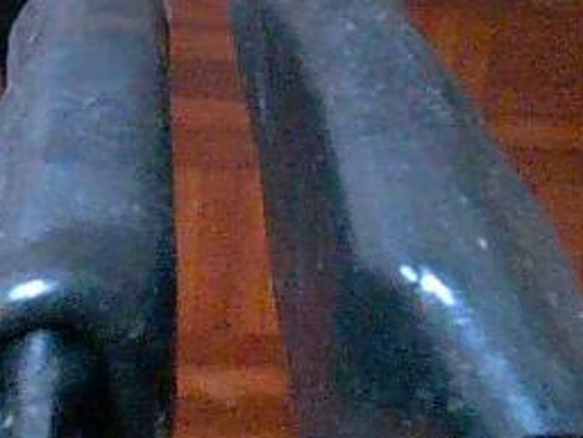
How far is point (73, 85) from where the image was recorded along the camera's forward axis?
0.211 feet

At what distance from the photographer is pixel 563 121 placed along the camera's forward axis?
31.17 inches

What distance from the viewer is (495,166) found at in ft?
0.214

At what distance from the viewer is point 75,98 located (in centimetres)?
6.3

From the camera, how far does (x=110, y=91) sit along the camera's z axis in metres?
0.064

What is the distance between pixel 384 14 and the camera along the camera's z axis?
0.074 metres

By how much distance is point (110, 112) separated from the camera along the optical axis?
2.47 inches

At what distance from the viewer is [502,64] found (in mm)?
762
